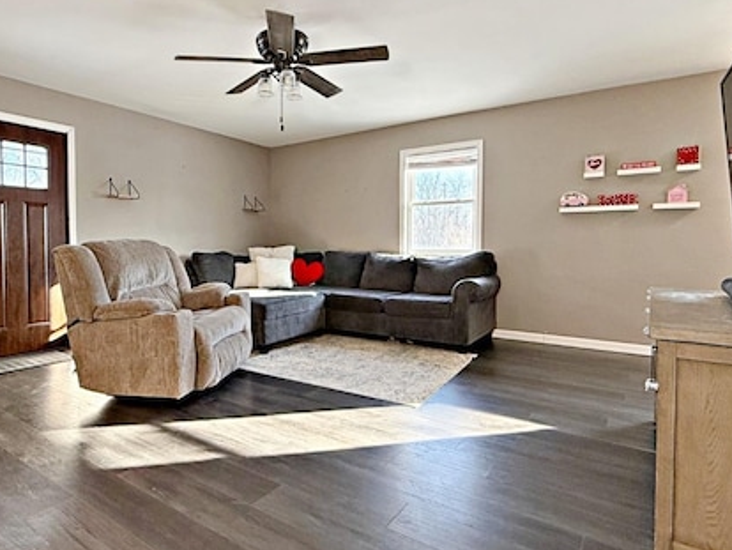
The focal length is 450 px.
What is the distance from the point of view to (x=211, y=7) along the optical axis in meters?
2.55

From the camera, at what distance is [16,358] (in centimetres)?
350

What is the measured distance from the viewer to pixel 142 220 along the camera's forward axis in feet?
15.2

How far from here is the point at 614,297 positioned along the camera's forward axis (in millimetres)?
4525

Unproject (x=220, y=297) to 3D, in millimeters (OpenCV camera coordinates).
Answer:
(-1192, 179, 3445)

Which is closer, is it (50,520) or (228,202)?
(50,520)

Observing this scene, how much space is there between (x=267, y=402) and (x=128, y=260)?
57.0 inches

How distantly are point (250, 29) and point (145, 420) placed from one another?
2.57 m

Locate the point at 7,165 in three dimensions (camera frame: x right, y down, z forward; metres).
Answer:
(-3.16, -0.97, 3.47)

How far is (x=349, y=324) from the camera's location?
4.83 meters

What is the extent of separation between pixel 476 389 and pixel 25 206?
4071 millimetres

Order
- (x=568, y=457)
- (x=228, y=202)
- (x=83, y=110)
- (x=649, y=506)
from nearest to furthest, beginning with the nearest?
(x=649, y=506) → (x=568, y=457) → (x=83, y=110) → (x=228, y=202)

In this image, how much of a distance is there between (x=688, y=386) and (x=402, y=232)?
416cm

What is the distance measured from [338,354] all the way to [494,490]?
7.36 ft

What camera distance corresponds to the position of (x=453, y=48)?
3.37 metres

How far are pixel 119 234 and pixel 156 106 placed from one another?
142 cm

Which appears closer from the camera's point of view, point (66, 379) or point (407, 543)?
point (407, 543)

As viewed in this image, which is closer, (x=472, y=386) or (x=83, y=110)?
(x=472, y=386)

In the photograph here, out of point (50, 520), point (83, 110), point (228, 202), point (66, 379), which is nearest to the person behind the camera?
point (50, 520)

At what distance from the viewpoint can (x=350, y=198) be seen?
19.2 feet

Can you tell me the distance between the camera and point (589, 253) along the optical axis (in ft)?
15.1

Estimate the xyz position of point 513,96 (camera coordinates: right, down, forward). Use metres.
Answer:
(1.39, -1.76, 4.56)

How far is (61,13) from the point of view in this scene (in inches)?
97.9
